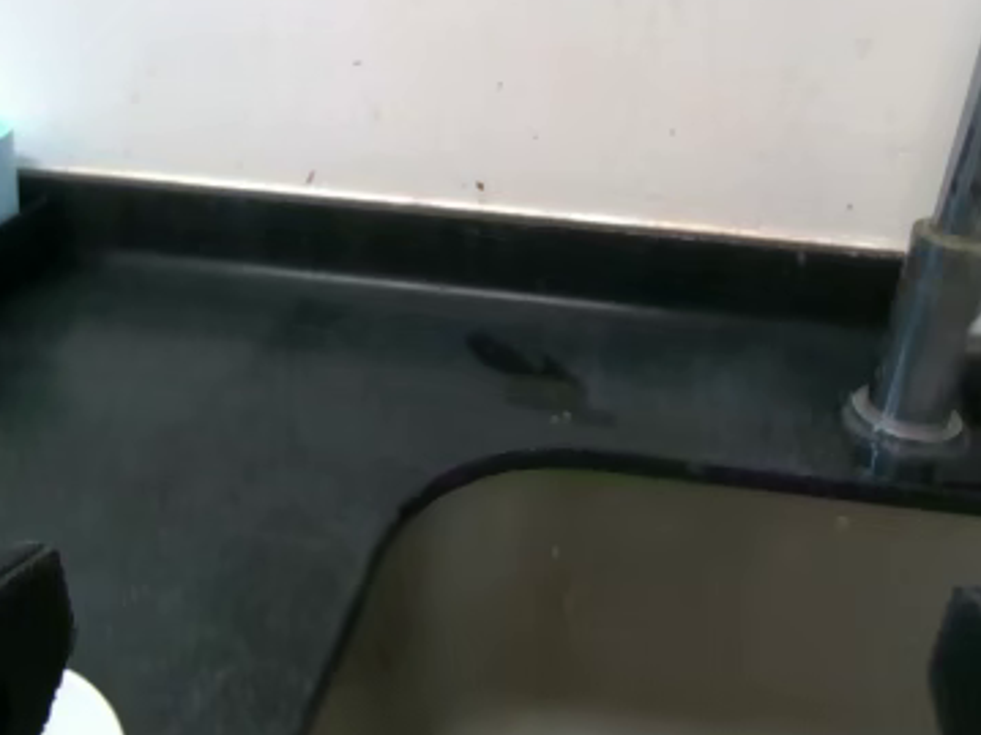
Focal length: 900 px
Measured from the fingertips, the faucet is 34.8 cm away.
